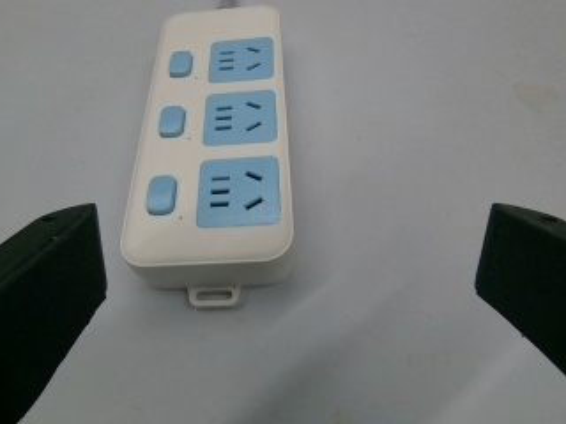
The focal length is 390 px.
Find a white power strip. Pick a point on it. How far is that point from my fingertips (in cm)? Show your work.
Where the fingertips would meet: at (294, 237), depth ≈ 11.4 cm
White power strip: at (207, 221), depth ≈ 15.5 cm
Ahead = object depth - fingertip depth = 15.5 - 11.4 = 4.1 cm
Right of the fingertips ≈ -3.1 cm
Down from the fingertips ≈ -0.4 cm
Straight-line distance = √(ahead² + right² + down²) = √(4.1² + (-3.1)² + (-0.4)²) = 5.2 cm
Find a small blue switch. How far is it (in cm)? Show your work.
Pixel: (161, 189)
Opposite edges: (147, 195), (175, 195)
Span in pixels = 175 - 147 = 28 px
Actual span ≈ 1.2 cm
Depth = focal length · actual span / span in pixels = 390 · 1.2 / 28 = 16.7 cm
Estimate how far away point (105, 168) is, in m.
0.213
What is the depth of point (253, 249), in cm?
14.7
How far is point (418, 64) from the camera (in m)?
0.231
